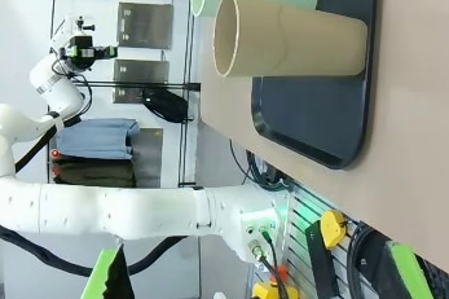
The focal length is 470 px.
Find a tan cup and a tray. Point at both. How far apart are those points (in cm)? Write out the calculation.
Tan cup: at (264, 36), depth: about 44.0 cm
Tray: at (313, 117), depth: about 61.9 cm
Gap across the image: about 10.3 cm
Depth gap = 61.9 - 44.0 = 17.9 cm
Straight-line distance = sqrt(gap across the image^2 + depth gap^2) = sqrt(10.3^2 + 17.9^2) = 20.7 cm
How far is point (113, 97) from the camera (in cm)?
413.0
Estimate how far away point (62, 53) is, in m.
1.150
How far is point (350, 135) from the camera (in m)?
0.533
